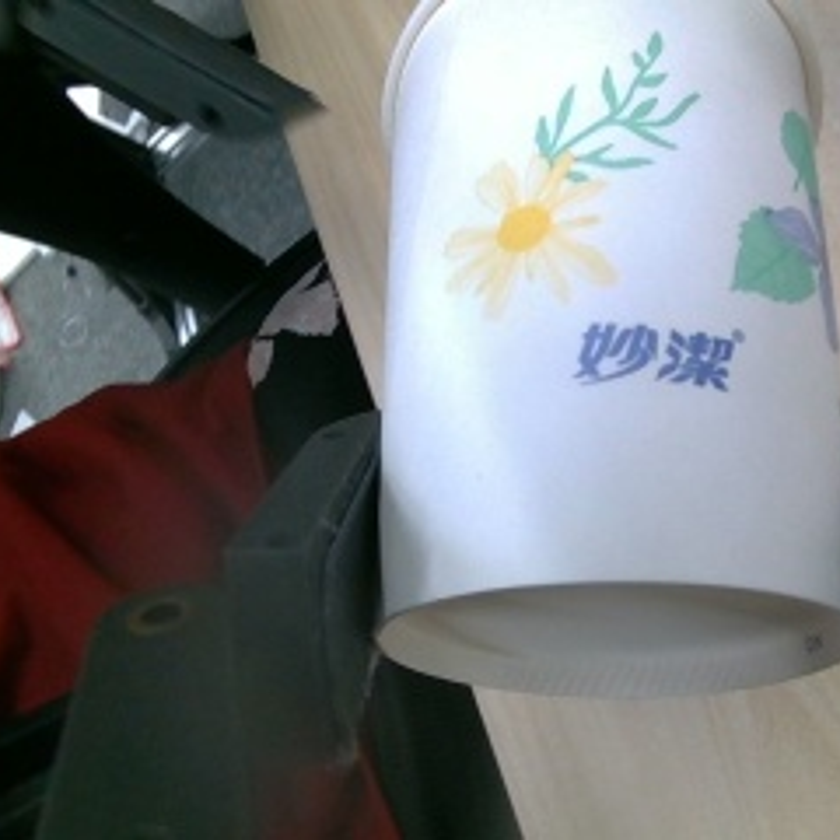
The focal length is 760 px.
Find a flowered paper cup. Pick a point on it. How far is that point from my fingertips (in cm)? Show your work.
Where the fingertips would meet: at (594, 463), depth ≈ 11.2 cm
Flowered paper cup: at (621, 498), depth ≈ 6.1 cm
Ahead = object depth − fingertip depth = 6.1 − 11.2 = -5.1 cm
Right of the fingertips ≈ -0.2 cm
Down from the fingertips ≈ 0.0 cm
Distance = √(ahead² + right² + down²) = √((-5.1)² + (-0.2)² + 0.0²) = 5.1 cm
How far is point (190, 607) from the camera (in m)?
0.062
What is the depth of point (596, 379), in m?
0.063
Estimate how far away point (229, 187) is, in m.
1.175
